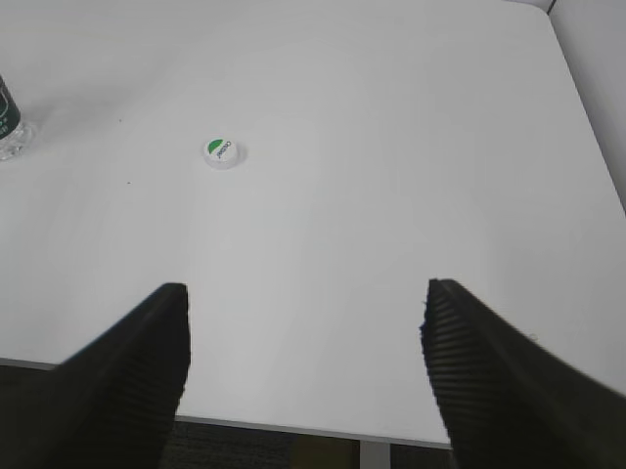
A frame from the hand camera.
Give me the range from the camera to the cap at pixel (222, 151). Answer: 45.1 cm.
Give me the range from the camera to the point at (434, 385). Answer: 11.5 cm.
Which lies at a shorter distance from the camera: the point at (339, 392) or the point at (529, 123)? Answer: The point at (339, 392).
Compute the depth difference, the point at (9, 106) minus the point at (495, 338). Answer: 32.6 cm.
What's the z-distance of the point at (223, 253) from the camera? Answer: 39.9 cm.
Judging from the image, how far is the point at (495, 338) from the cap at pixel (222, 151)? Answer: 39.0 cm.
